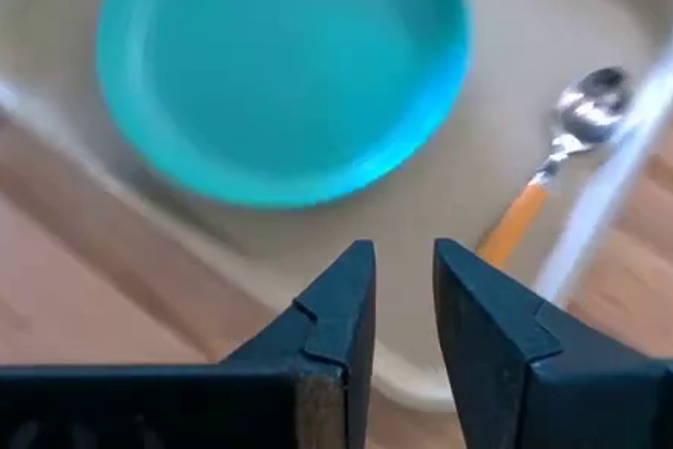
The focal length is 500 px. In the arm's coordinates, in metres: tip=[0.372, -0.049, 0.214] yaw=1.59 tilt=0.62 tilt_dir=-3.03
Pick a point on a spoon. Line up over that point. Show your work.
Spoon: pixel (560, 150)
Where the gripper would land: (399, 291)
Offset right in the picture ≈ 0.112 m
Offset up in the picture ≈ 0.093 m
Picture right, in the arm's axes = (cos(yaw), sin(yaw)) = (cos(1.59), sin(1.59)) = (-0.019, 1.000)
Picture up, in the arm's axes = (-sin(yaw), cos(yaw)) = (-1.000, -0.019)
Move = offset right × picture right + offset up × picture up = 0.112 × (-0.019, 1.000) + 0.093 × (-1.000, -0.019) = (-0.095, 0.110) m
Target = tip + move = (0.372, -0.049) + (-0.095, 0.110) = (0.277, 0.061) m
Distance to move = √((-0.095)² + 0.110²) = 0.145 m
Lined up already (within 0.02 m)? 0.145 ≥ 0.02, so no
